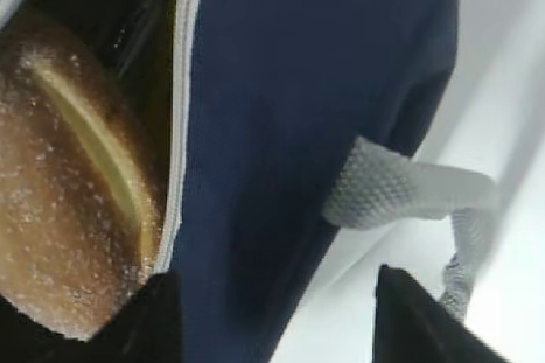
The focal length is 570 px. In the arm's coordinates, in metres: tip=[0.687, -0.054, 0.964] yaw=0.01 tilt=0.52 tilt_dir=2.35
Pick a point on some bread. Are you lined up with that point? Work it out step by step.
Bread: at (50, 192)
Spot straight below the gripper: (403, 219)
Gap right in the picture: about -0.063 m
Gap up in the picture: about 0.025 m
Picture right, in the arm's axes = (cos(yaw), sin(yaw)) = (cos(0.01), sin(0.01)) = (1.000, 0.010)
Picture up, in the arm's axes = (-sin(yaw), cos(yaw)) = (-0.010, 1.000)
Move = gap right * picture right + gap up * picture up = -0.063 * (1.000, 0.010) + 0.025 * (-0.010, 1.000) = (-0.063, 0.024) m
Goal = tip + move = (0.687, -0.054) + (-0.063, 0.024) = (0.624, -0.030) m
Length of the move = sqrt((-0.063)^2 + 0.024^2) = 0.067 m
Lined up (within 0.02 m)? 0.067 >= 0.02, so no
